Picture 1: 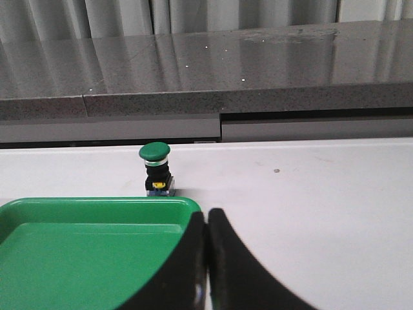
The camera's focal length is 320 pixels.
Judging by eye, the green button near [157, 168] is 38.6 cm from the camera.
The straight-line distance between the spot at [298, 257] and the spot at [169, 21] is 91.6 cm.
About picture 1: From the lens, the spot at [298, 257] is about 32.5 cm away.
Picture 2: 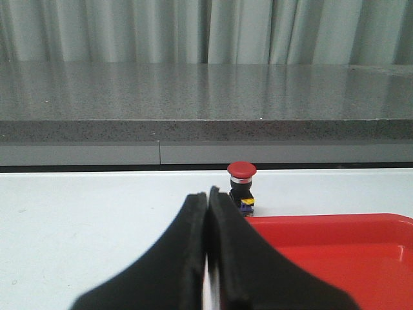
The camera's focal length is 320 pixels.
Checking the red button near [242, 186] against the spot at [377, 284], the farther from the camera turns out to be the red button near [242, 186].
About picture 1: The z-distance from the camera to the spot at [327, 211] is 38.3 cm.
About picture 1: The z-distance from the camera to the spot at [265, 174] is 46.0 cm.
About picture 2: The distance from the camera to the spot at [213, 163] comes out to 58.5 cm.
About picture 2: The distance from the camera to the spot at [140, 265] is 7.1 cm.
